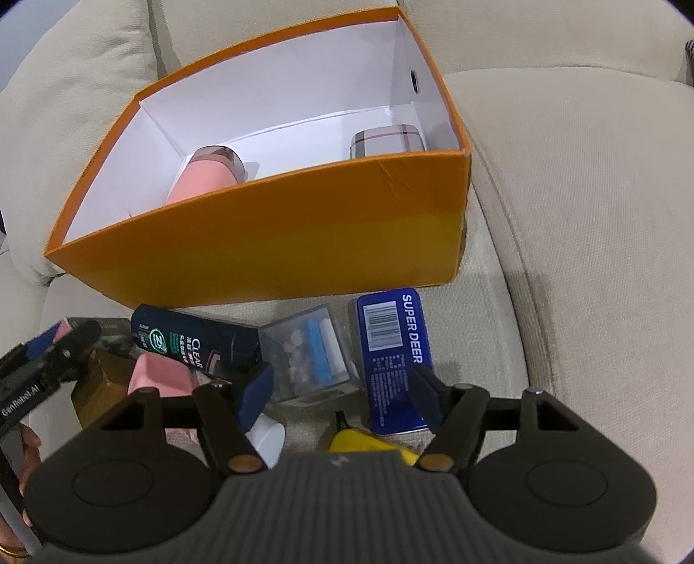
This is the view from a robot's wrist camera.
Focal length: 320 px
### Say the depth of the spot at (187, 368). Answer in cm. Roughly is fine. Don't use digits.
twenty-one centimetres

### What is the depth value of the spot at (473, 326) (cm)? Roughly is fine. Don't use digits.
twenty-one centimetres

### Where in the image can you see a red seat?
not in frame

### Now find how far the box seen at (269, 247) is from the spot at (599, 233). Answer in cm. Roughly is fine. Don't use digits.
twenty-five centimetres

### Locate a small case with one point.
(386, 141)

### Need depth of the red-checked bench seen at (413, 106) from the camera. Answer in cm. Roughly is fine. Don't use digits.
not visible

